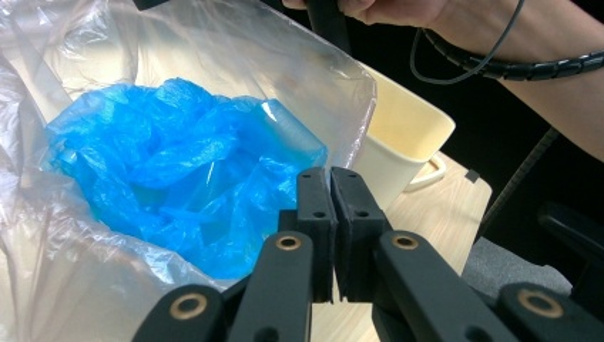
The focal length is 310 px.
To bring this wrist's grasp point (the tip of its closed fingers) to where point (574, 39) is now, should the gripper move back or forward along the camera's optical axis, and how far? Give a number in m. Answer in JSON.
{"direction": "forward", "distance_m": 0.087}

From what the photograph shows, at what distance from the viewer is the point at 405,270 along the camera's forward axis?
60mm

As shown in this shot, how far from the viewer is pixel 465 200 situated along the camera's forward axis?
0.515 metres

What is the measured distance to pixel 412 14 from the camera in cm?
19.3

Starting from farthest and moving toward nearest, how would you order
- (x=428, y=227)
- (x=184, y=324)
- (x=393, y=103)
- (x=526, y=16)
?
(x=428, y=227) → (x=393, y=103) → (x=526, y=16) → (x=184, y=324)

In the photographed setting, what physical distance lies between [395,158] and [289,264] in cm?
19.0

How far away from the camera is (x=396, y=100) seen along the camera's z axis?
0.368 metres

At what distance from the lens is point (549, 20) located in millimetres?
199

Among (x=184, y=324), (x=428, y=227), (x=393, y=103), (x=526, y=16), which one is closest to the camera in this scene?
(x=184, y=324)

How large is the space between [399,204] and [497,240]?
3.380 feet

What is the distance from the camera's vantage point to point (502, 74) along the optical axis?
216mm

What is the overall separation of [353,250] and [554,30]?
22.4 centimetres

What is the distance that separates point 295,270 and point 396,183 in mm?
210

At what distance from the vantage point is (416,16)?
195mm

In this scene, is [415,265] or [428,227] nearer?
[415,265]

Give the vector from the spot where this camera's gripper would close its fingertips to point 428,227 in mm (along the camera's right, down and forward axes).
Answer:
(163, 69, 310)

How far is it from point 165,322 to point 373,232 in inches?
1.94

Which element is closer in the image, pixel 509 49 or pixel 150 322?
pixel 150 322

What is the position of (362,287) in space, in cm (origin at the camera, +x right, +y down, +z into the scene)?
(1.6, 3.1, 8.2)

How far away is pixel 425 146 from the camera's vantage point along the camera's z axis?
351 mm

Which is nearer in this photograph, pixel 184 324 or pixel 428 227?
pixel 184 324

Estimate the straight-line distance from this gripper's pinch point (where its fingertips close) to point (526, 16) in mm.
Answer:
194

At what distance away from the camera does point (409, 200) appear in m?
0.458

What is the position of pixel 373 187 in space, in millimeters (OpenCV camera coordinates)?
(61, 14, 261)

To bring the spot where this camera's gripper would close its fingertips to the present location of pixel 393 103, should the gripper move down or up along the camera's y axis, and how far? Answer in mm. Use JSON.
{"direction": "up", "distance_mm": 89}

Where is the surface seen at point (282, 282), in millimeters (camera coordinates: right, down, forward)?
(-4, 21, 58)
